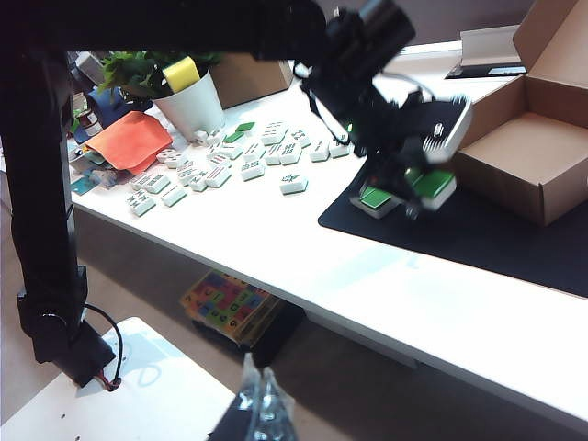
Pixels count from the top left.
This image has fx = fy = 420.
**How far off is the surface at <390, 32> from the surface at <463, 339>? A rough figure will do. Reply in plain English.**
I'd say 31 cm.

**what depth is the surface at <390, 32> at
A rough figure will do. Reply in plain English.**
That's 41 cm.

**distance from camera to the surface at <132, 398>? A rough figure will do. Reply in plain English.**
About 52 cm from the camera.

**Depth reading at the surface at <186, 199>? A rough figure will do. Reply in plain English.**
It's about 85 cm away.

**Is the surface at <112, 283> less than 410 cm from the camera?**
Yep.

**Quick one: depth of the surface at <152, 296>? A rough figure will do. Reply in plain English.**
I'd say 189 cm.

